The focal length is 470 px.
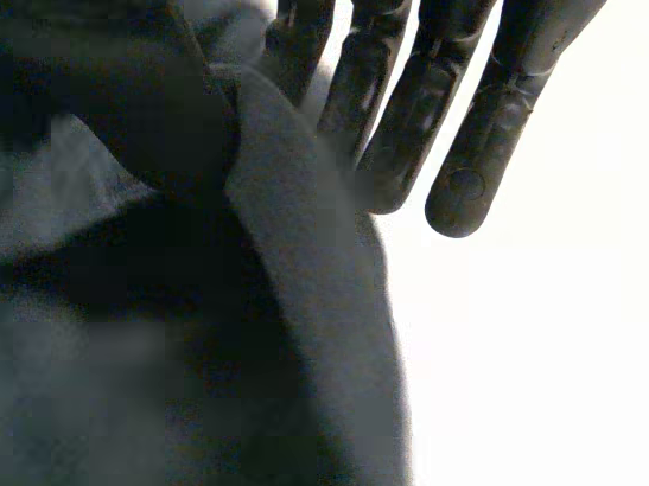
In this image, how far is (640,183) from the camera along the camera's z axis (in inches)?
17.18

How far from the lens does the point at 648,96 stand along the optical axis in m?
0.43

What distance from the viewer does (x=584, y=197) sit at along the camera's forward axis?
0.47m

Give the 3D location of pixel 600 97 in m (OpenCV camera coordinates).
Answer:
(0.269, -0.141, 0.452)

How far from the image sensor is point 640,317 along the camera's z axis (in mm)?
443

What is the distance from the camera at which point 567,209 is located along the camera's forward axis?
1.565ft

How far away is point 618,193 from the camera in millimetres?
448

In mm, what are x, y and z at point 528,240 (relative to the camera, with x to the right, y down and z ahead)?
(218, -3, 503)

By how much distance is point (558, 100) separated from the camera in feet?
1.56

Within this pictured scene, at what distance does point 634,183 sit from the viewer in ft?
1.44

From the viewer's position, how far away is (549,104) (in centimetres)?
48.2
